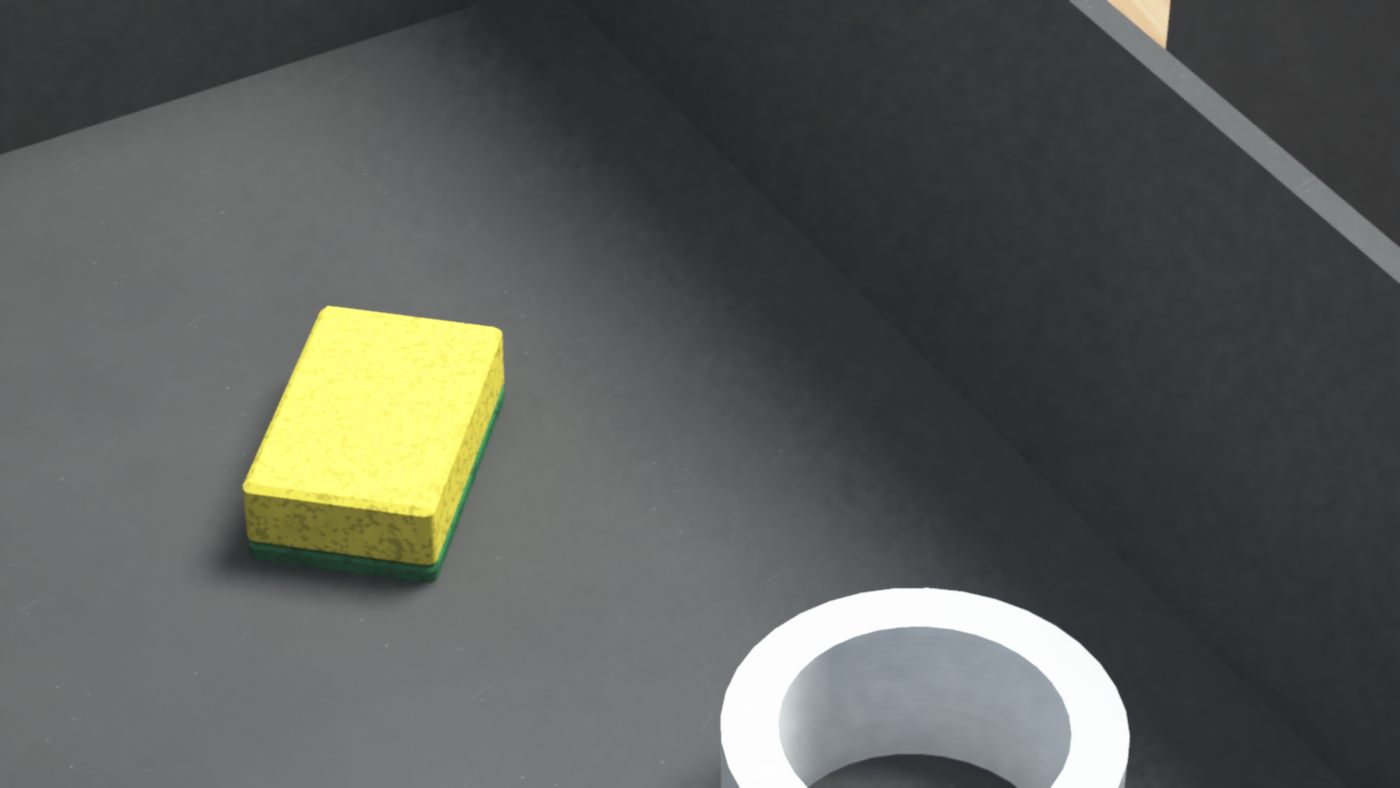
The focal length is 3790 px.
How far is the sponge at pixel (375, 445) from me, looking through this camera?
That's 109.5 centimeters.

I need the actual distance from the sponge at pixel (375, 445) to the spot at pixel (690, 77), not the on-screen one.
It's about 22.0 centimeters.

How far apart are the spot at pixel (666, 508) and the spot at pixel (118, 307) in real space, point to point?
It's about 19.7 centimeters.

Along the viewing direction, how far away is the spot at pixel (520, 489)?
It's 112.3 centimeters away.

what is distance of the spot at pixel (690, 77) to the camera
125.5 centimeters, roughly.

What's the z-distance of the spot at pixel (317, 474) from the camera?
I'd say 108.5 centimeters.

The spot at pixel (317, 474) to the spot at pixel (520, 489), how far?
Around 6.8 centimeters, point to point.

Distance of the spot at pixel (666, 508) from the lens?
I'd estimate 111.7 centimeters.

